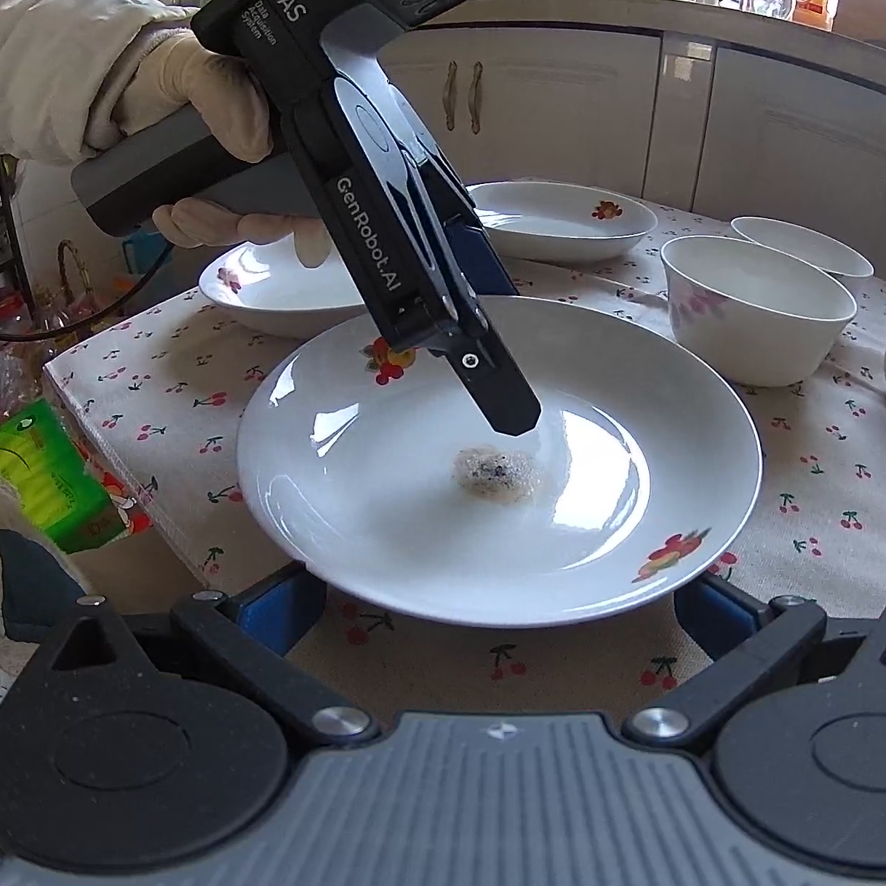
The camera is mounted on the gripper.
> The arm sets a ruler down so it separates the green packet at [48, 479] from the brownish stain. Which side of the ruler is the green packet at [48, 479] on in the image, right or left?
left
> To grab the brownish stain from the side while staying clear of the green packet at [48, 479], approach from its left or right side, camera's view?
right
